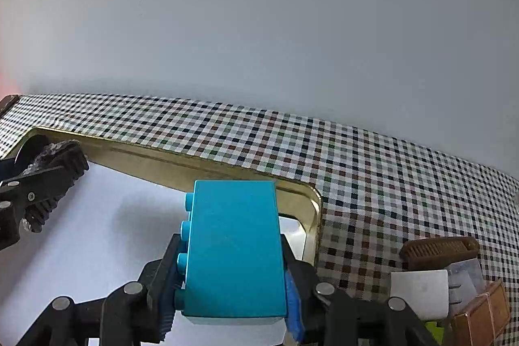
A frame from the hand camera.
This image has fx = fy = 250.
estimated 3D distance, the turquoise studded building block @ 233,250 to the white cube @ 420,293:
180 millimeters.
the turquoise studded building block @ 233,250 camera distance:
97 millimeters.
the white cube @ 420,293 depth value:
143 millimeters.
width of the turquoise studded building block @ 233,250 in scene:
39 millimeters.
